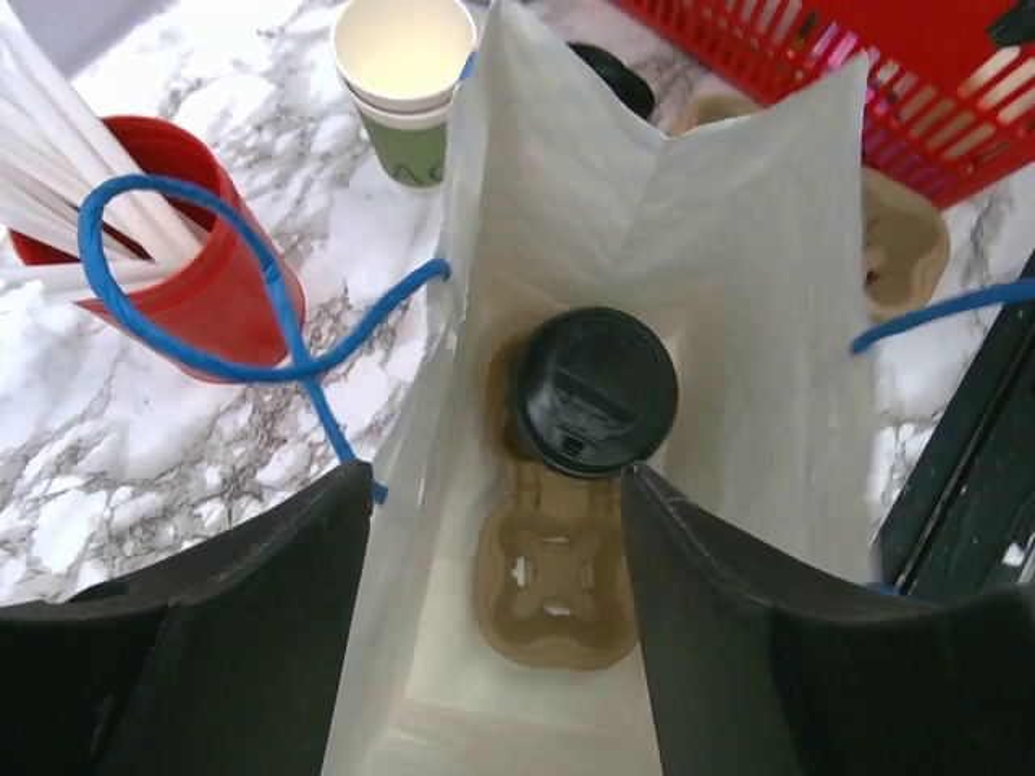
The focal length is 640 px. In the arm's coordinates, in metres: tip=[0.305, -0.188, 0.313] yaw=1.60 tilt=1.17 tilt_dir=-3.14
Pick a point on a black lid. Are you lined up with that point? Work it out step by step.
Black lid: at (594, 392)
Where the gripper would land if lowered vertically: (491, 547)
Offset right in the image ≈ 0.051 m
Offset up in the image ≈ 0.071 m
Image right, in the arm's axes = (cos(yaw), sin(yaw)) = (cos(1.60), sin(1.60)) = (-0.029, 1.000)
Image up, in the arm's axes = (-sin(yaw), cos(yaw)) = (-1.000, -0.029)
Move = offset right × image right + offset up × image up = 0.051 × (-0.029, 1.000) + 0.071 × (-1.000, -0.029) = (-0.072, 0.049) m
New position = tip + move = (0.305, -0.188) + (-0.072, 0.049) = (0.233, -0.139) m
Distance to move = √((-0.072)² + 0.049²) = 0.087 m
Lined up (within 0.02 m)? 0.087 ≥ 0.02, so no
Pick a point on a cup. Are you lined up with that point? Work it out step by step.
Cup: at (400, 49)
Where the gripper would land if lowered vertically: (491, 547)
Offset right in the image ≈ -0.059 m
Offset up in the image ≈ 0.291 m
Image right, in the arm's axes = (cos(yaw), sin(yaw)) = (cos(1.60), sin(1.60)) = (-0.029, 1.000)
Image up, in the arm's axes = (-sin(yaw), cos(yaw)) = (-1.000, -0.029)
Move = offset right × image right + offset up × image up = -0.059 × (-0.029, 1.000) + 0.291 × (-1.000, -0.029) = (-0.289, -0.067) m
New position = tip + move = (0.305, -0.188) + (-0.289, -0.067) = (0.016, -0.255) m
Distance to move = √((-0.289)² + (-0.067)²) = 0.297 m
Lined up (within 0.02 m)? 0.297 ≥ 0.02, so no
